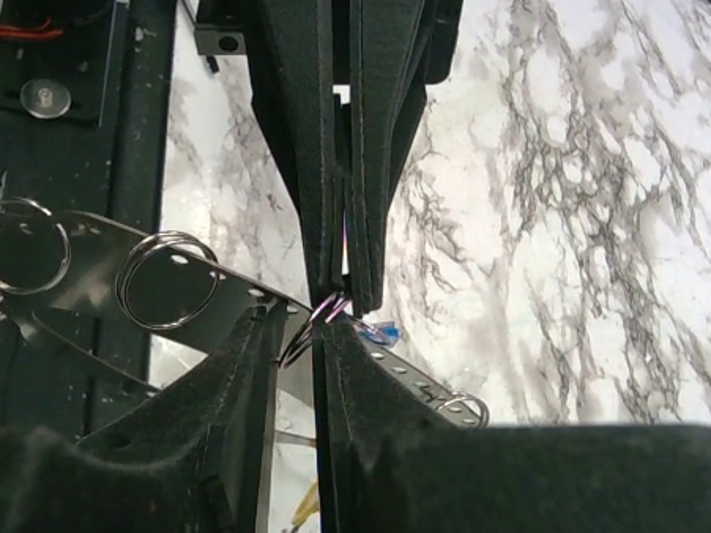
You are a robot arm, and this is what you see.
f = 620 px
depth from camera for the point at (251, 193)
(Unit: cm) 42.7 cm
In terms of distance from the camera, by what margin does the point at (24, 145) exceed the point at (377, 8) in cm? 24.3 cm
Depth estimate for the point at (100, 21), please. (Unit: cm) 41.3 cm
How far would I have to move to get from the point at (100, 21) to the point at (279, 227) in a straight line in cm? 19.1 cm
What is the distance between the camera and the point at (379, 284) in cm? 14.3 cm
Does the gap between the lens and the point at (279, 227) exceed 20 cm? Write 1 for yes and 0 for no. 1
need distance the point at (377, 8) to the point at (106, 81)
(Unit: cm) 33.7 cm
